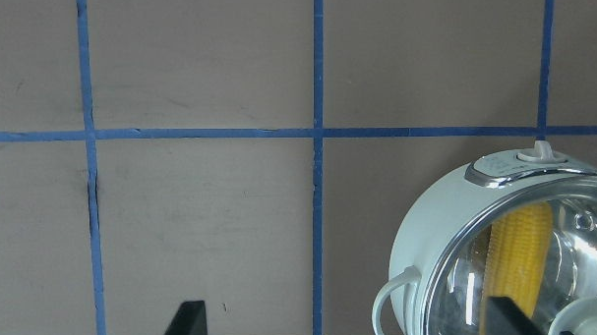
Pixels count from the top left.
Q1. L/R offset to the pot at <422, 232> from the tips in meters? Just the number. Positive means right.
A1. +0.092

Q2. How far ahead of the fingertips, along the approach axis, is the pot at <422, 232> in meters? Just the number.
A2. 0.248

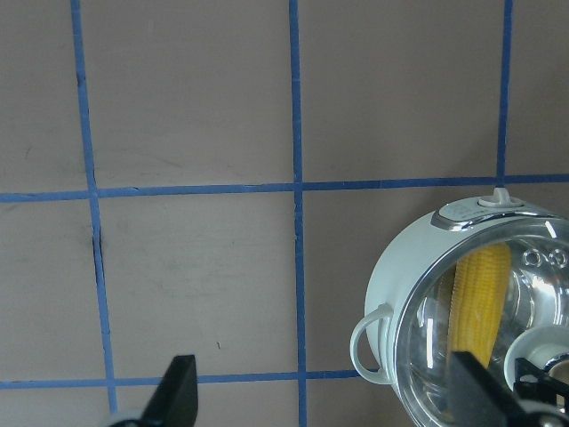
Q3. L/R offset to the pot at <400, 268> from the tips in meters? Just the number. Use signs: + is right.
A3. +0.100

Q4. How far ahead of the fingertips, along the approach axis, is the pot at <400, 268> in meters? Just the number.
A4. 0.245

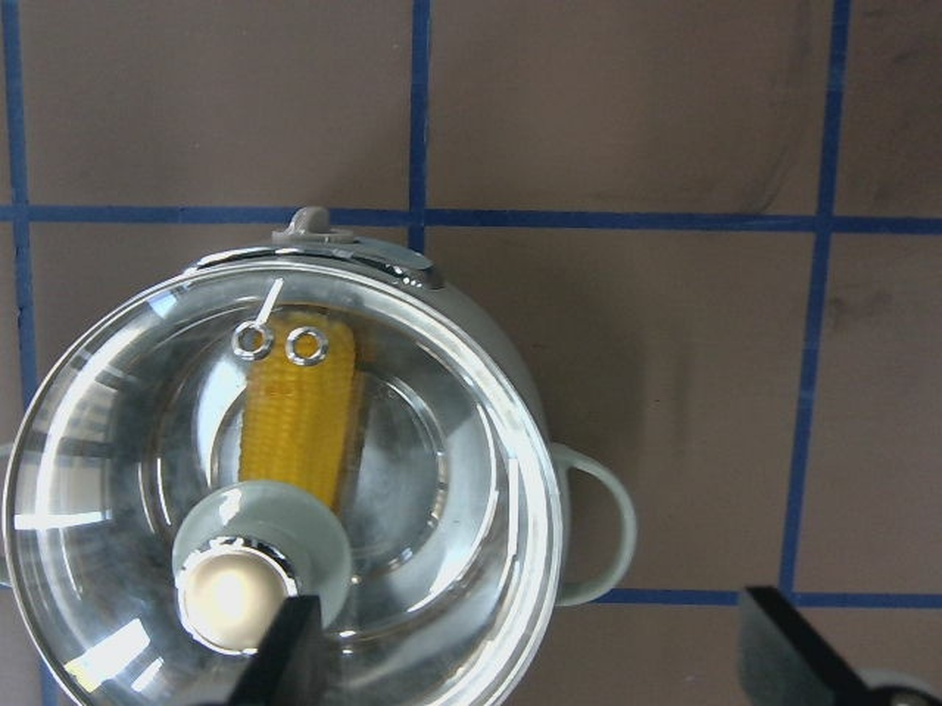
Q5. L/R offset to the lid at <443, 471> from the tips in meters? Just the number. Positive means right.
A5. -0.030

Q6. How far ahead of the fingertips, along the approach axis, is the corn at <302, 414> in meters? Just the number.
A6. 0.167

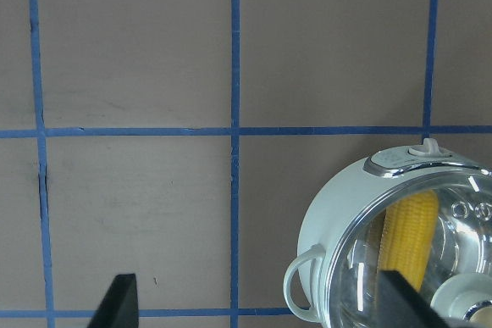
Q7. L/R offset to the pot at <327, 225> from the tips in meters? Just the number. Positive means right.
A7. +0.094

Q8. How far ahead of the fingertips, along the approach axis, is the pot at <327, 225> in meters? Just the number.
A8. 0.236

